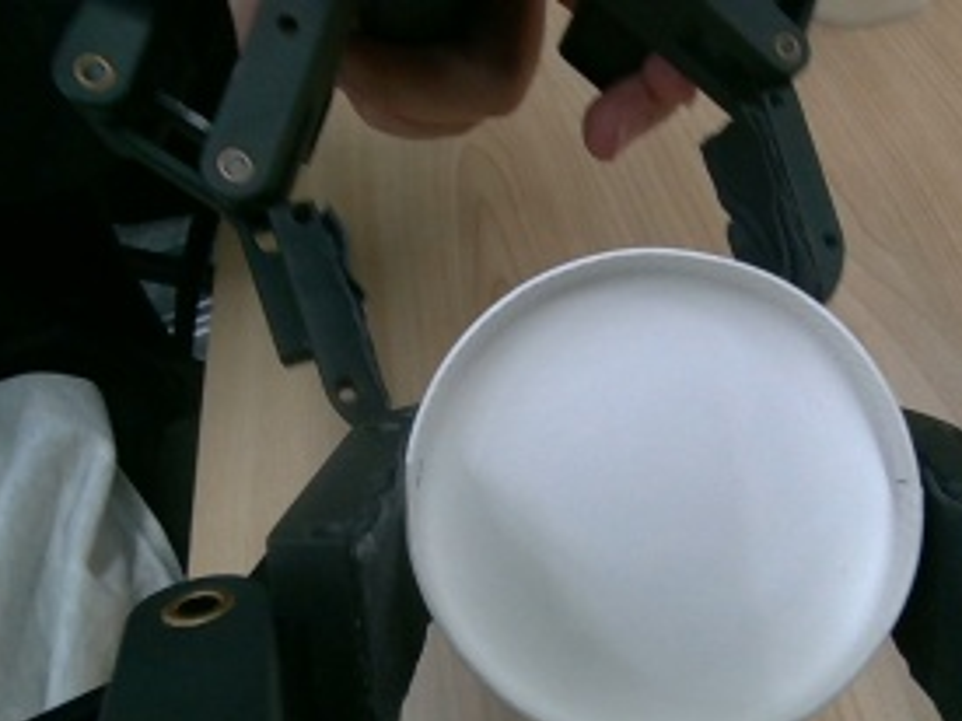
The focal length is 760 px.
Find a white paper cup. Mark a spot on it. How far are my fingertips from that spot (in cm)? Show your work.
Where the fingertips would meet: pixel (646, 463), depth ≈ 11.2 cm
White paper cup: pixel (666, 495), depth ≈ 8.1 cm
Forward = object depth - fingertip depth = 8.1 - 11.2 = -3.1 cm
Right of the fingertips ≈ 0.0 cm
Down from the fingertips ≈ 0.2 cm
Distance = √(forward² + right² + down²) = √((-3.1)² + 0.0² + 0.2²) = 3.1 cm
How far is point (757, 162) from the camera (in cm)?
14.7
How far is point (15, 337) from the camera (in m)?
0.346
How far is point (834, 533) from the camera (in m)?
0.080
